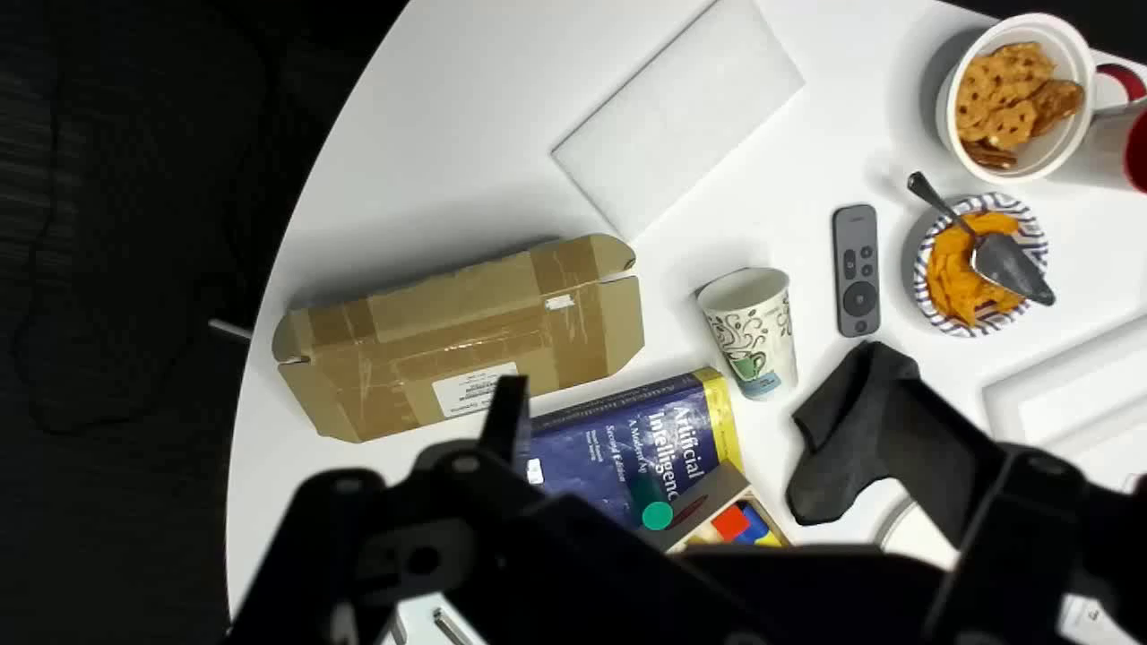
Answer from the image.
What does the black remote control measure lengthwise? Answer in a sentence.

A ruler laid along the black remote control would read about 0.141 m.

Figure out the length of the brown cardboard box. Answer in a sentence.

Tip to tip, the brown cardboard box measures about 0.314 m.

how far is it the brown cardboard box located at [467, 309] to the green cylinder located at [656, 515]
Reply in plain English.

Straight-line distance, the brown cardboard box to the green cylinder: 0.276 m.

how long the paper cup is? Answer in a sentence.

At full length, the paper cup measures close to 0.128 m.

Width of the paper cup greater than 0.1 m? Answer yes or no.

no

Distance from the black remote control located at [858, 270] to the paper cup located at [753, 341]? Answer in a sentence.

The estimated distance from the black remote control to the paper cup is 0.165 m.

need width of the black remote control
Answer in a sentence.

The real width of the black remote control is roughly 0.047 m.

